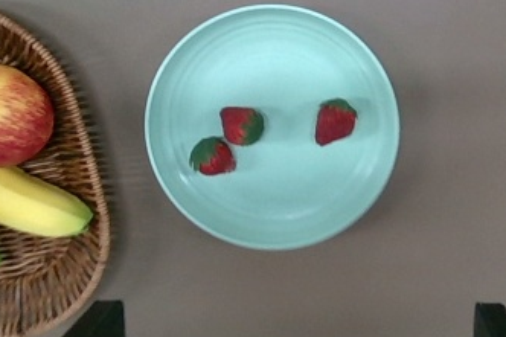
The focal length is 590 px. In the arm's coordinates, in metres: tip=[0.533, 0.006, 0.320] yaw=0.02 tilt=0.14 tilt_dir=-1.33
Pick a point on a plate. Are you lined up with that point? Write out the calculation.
Plate: pixel (281, 46)
Spot straight below the gripper: (312, 80)
Offset right in the picture ≈ -0.024 m
Offset up in the picture ≈ 0.028 m
Picture right, in the arm's axes = (cos(yaw), sin(yaw)) = (cos(0.02), sin(0.02)) = (1.000, 0.020)
Picture up, in the arm's axes = (-sin(yaw), cos(yaw)) = (-0.020, 1.000)
Move = offset right × picture right + offset up × picture up = -0.024 × (1.000, 0.020) + 0.028 × (-0.020, 1.000) = (-0.025, 0.028) m
Goal = tip + move = (0.533, 0.006) + (-0.025, 0.028) = (0.508, 0.034) m
Length of the move = √((-0.025)² + 0.028²) = 0.038 m
Lined up (within 0.02 m)? 0.038 ≥ 0.02, so no
